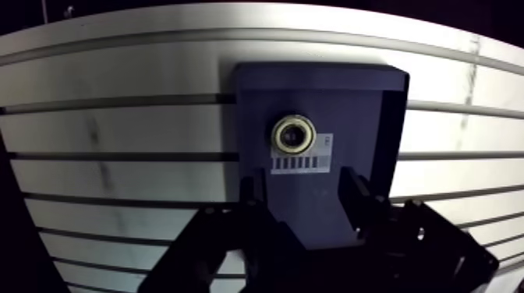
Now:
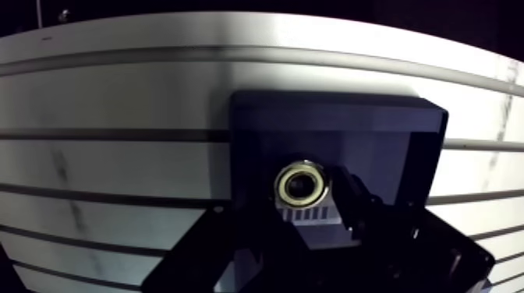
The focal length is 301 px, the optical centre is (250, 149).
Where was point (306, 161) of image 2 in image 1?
[297, 115]
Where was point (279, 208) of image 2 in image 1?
[276, 157]
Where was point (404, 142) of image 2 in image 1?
[377, 99]
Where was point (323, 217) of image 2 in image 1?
[314, 166]
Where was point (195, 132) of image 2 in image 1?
[208, 96]
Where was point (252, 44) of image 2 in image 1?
[251, 26]
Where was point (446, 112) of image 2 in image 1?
[407, 74]
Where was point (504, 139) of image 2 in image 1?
[473, 103]
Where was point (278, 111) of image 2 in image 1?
[272, 75]
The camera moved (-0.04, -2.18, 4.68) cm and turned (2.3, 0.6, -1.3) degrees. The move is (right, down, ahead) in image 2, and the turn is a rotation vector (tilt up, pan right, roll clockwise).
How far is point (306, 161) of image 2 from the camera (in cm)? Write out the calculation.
Match in image 1: (297, 115)
Lens distortion: small
With the camera's turn undone = (297, 115) rotated by (-2.3, -0.6, 1.3) degrees = (294, 128)
Disparity in y = 128 - 161 = -33 px
Pixels from centre = 128 - 149 = -21 px
Depth = (focal length · move down - pixels from centre · move ahead) / disparity = (301 · (-2.18) - (-21) · 4.68) / (-33) = (-656.18 - (-98.28)) / (-33) = -557.9 / (-33) = 16.9 cm
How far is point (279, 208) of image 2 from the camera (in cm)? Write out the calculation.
Match in image 1: (276, 157)
Lens distortion: small
With the camera's turn undone = (276, 157) rotated by (-2.3, -0.6, 1.3) degrees = (273, 170)
Disparity in y = 170 - 208 = -38 px
Pixels from centre = 170 - 149 = 21 px
Depth = (focal length · move down - pixels from centre · move ahead) / disparity = (301 · (-2.18) - 21 · 4.68) / (-38) = (-656.18 - 98.28) / (-38) = -754.46 / (-38) = 19.9 cm
